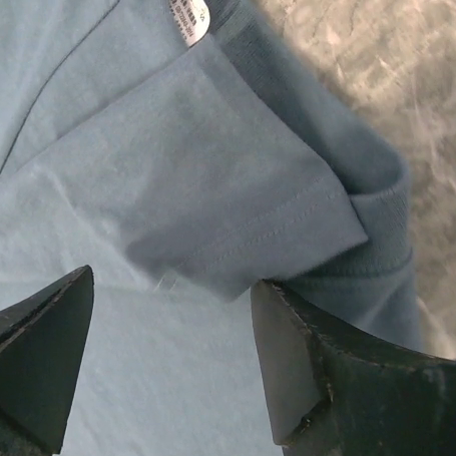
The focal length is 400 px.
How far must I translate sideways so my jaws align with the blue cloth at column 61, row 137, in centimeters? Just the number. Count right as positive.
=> -5.3
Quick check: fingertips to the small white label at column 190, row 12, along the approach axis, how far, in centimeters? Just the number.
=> 6.6
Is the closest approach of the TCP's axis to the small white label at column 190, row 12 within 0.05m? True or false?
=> false
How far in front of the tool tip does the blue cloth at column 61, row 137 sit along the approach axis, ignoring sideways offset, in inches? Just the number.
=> 2.7
